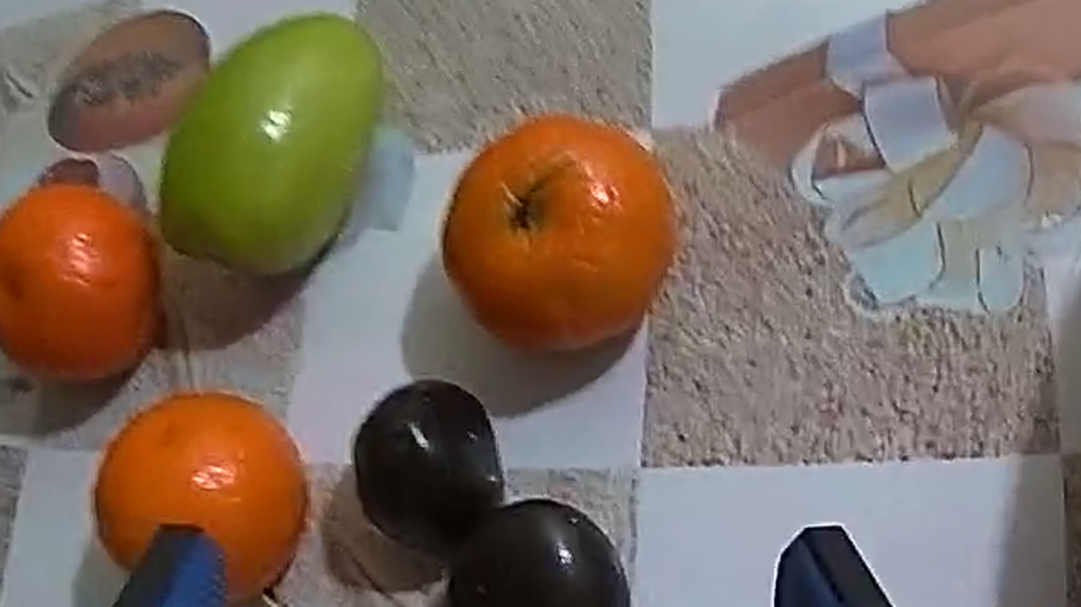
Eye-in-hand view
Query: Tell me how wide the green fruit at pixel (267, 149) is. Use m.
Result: 0.034 m
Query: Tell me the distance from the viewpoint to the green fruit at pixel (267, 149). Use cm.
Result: 17.7 cm
